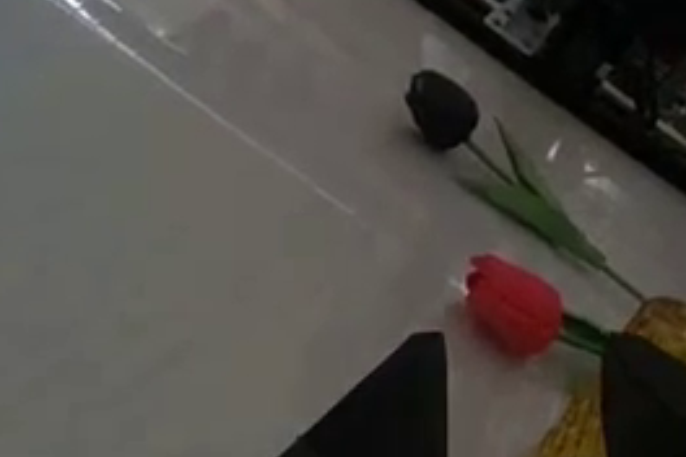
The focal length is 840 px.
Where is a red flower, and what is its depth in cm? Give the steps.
Pixel: (515, 310)
Endpoints: (470, 261), (551, 342)
Size in the image = √((551 - 470)² + (342 - 261)²) = 115 px
Physical size ≈ 5.0 cm
Depth = focal length × physical size / size in the image = 840 × 5.0 / 115 = 36.5 cm
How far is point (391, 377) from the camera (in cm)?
9.0
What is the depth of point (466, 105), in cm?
49.0
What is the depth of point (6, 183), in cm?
28.4
